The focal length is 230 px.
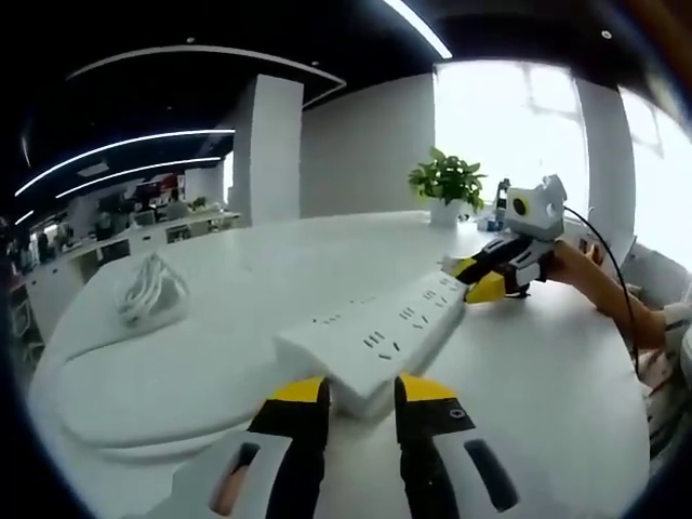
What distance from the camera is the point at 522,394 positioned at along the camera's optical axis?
0.384 feet

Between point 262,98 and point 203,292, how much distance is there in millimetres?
2950

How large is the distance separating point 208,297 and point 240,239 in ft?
1.367

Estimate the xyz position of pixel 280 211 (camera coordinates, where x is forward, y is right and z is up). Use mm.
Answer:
(2752, -984, 789)

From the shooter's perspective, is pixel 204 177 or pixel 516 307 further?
pixel 204 177

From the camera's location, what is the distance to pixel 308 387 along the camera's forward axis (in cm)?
9.2

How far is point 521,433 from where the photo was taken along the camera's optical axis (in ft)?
0.285

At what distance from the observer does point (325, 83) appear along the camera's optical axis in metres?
2.408

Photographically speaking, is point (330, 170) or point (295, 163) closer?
point (295, 163)

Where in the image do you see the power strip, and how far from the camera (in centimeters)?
(380, 330), 15.1 centimeters

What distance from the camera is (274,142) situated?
7.785 feet

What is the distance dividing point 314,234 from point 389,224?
35.6 cm

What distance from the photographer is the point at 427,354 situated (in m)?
0.169

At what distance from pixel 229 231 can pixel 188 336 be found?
721 millimetres

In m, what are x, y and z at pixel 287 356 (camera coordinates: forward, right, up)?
(0.139, -0.046, -0.055)

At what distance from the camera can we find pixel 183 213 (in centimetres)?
270.7

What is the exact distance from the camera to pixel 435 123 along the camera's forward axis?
2.025 meters

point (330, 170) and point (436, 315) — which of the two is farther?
point (330, 170)

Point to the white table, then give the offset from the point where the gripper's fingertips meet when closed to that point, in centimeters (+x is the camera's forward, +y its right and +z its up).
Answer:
[541, 368], offset (1.3, 16.2, -3.2)
